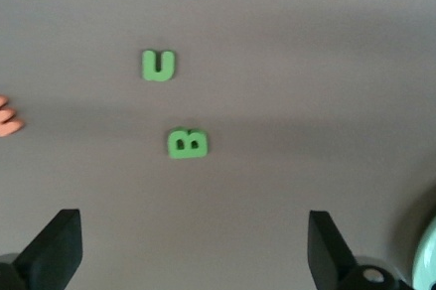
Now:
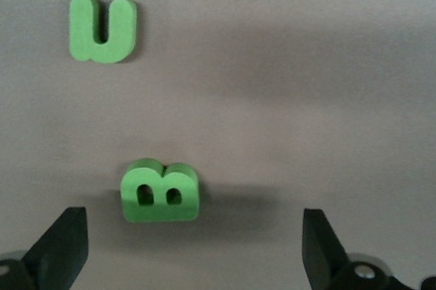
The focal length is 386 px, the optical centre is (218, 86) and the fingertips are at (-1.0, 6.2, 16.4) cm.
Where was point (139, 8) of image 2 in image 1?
[176, 54]
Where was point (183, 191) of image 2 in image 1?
[199, 142]
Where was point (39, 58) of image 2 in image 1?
[126, 79]
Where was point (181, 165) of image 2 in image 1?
[198, 129]
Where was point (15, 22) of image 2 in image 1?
[113, 61]
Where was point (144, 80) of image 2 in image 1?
[179, 88]
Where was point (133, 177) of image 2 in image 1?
[174, 136]
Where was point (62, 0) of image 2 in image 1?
[137, 50]
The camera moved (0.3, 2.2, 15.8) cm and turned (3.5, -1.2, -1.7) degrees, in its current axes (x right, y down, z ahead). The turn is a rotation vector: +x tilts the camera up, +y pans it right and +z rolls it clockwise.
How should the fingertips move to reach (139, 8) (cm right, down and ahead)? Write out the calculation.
Same point in image 1: (176, 54)
Lens distortion: small
Without the rotation = (176, 54) rotated by (-3.5, 1.2, 1.7) degrees = (185, 77)
Shift in y = 77 − 8 = 69 px
Pixels from centre = 77 − 86 = -9 px
Depth = (focal length × move down − pixels from centre × move ahead) ÷ shift = (386 × 2.2 − (-9) × 15.8) ÷ 69 = (849.2 − (-142.2)) ÷ 69 = 991.4 ÷ 69 = 14.4 cm
Right of the camera = (x − centre x) × depth ÷ focal length = (139 − 218) × 14.4 ÷ 386 = -2.9 cm
Down from the camera = (y − centre y) × depth ÷ focal length = (8 − 86) × 14.4 ÷ 386 = -2.9 cm
From the fingertips = (right, down, depth) − fingertips = (-2.9, -2.9, 14.4) − (-1.0, 6.2, 16.4) = (-1.9, -9.1, -2.0) cm
Between the fingers? no
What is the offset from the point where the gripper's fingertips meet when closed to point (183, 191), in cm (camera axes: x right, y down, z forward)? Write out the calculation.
Same point in image 1: (199, 142)
Lens distortion: small
Without the rotation = (199, 142) rotated by (-3.5, 1.2, 1.7) degrees = (205, 166)
Shift in y = 166 − 191 = -25 px
Pixels from centre = 166 − 86 = 80 px
Depth = (focal length × move down − pixels from centre × move ahead) ÷ shift = (386 × 2.2 − 80 × 15.8) ÷ (-25) = (849.2 − 1264) ÷ (-25) = -414.8 ÷ (-25) = 16.6 cm
Right of the camera = (x − centre x) × depth ÷ focal length = (183 − 218) × 16.6 ÷ 386 = -1.5 cm
Down from the camera = (y − centre y) × depth ÷ focal length = (191 − 86) × 16.6 ÷ 386 = 4.5 cm
From the fingertips = (right, down, depth) − fingertips = (-1.5, 4.5, 16.6) − (-1.0, 6.2, 16.4) = (-0.5, -1.7, 0.2) cm
Between the fingers? maybe
